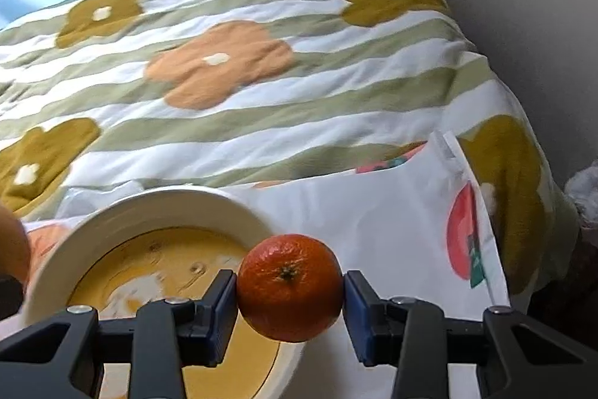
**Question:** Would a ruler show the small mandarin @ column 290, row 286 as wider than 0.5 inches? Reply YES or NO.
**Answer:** YES

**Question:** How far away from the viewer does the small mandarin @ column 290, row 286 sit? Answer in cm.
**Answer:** 12 centimeters

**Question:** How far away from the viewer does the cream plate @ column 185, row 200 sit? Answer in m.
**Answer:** 0.32 meters

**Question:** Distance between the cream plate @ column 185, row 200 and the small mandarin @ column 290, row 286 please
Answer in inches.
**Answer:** 8 inches

